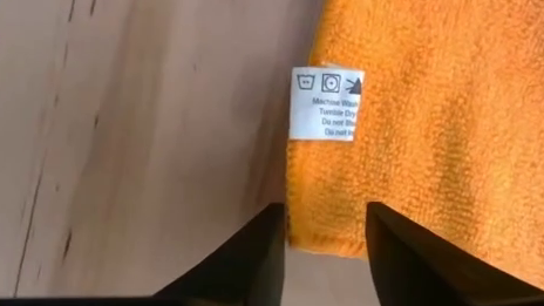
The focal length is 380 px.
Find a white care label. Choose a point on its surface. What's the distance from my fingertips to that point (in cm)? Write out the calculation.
Where the fingertips would meet: at (330, 218), depth ≈ 10.9 cm
White care label: at (327, 104), depth ≈ 10.2 cm
Forward = object depth − fingertip depth = 10.2 − 10.9 = -0.7 cm
Right of the fingertips ≈ -0.1 cm
Down from the fingertips ≈ -3.2 cm
Distance = √(forward² + right² + down²) = √((-0.7)² + (-0.1)² + (-3.2)²) = 3.3 cm
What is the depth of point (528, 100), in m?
0.111
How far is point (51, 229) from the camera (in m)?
0.109
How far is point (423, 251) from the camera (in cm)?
7.4
